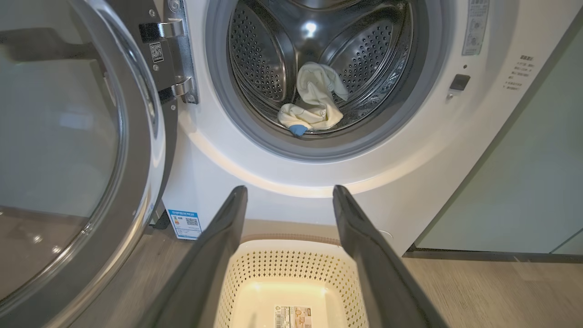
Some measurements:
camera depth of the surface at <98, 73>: 7.5 inches
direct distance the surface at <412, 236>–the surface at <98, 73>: 24.0 inches
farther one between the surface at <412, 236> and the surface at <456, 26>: the surface at <412, 236>
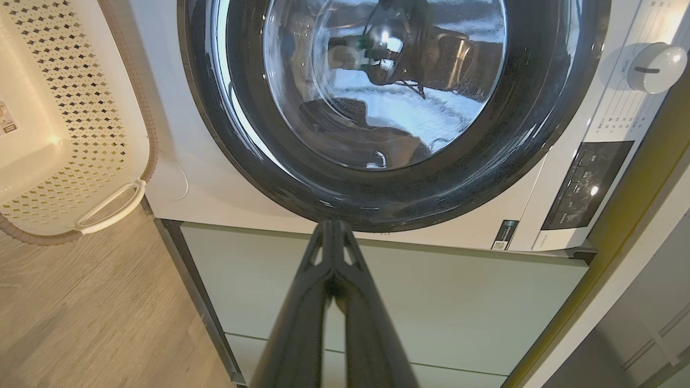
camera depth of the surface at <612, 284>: 17.5 inches
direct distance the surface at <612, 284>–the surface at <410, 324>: 14.0 inches
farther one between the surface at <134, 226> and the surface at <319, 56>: the surface at <134, 226>
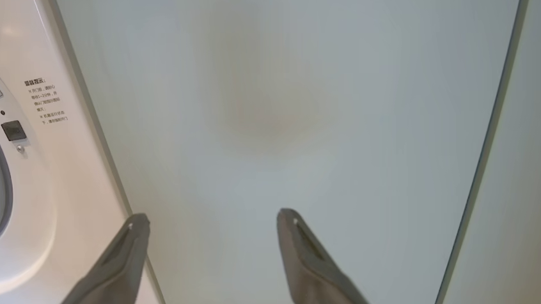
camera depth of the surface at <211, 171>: 13.4 inches
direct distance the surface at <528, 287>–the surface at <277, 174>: 17.3 inches
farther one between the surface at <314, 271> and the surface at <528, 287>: the surface at <528, 287>
